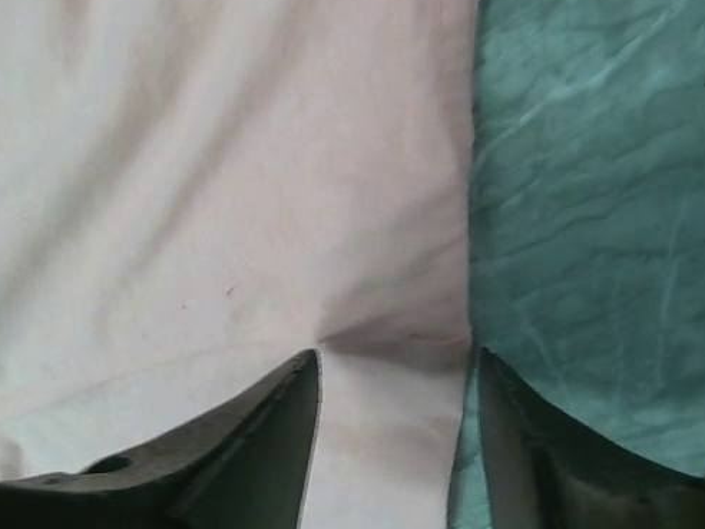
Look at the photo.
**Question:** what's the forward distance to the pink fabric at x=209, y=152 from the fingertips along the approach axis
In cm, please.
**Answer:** 4.1 centimetres

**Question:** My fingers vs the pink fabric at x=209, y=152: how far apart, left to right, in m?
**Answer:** Left: 0.049 metres

